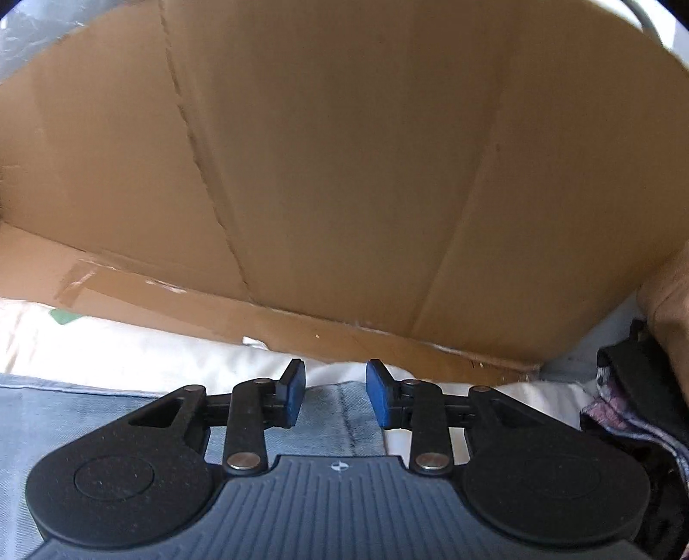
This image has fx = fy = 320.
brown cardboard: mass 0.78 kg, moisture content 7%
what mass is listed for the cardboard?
The cardboard's listed mass is 0.78 kg.
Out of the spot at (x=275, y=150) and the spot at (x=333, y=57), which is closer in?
the spot at (x=333, y=57)
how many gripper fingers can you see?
Two
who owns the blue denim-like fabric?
I can't tell from the photo who owns the blue fabric.
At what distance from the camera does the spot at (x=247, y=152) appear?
126 mm
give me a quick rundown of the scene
A black gripper is at the bottom of the view, over blue denim-like fabric and a white cloth. Behind them is a large piece of brown cardboard with creases in it. Some dark and patterned fabric is bunched up at the right edge.
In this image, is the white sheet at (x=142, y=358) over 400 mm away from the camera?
no
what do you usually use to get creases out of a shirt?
An iron
